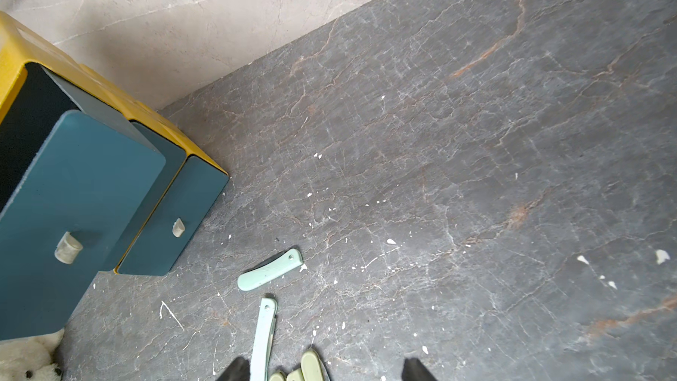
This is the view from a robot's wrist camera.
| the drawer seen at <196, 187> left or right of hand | Left |
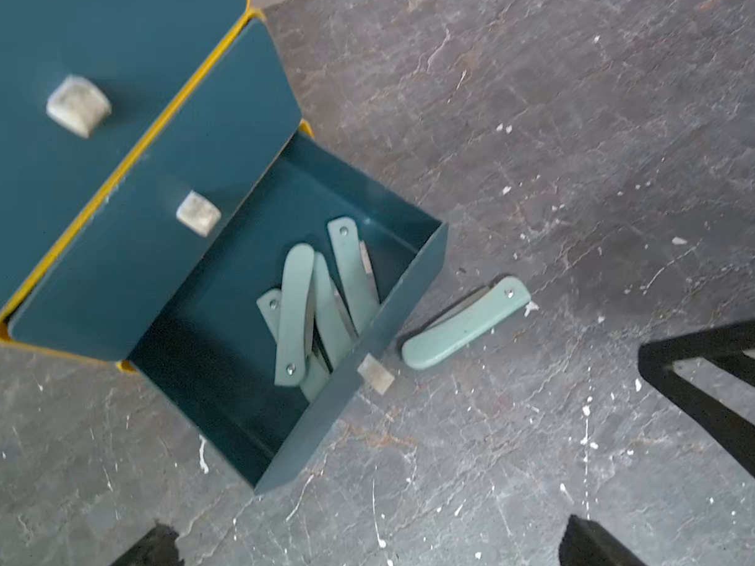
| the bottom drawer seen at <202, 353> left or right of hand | Left |
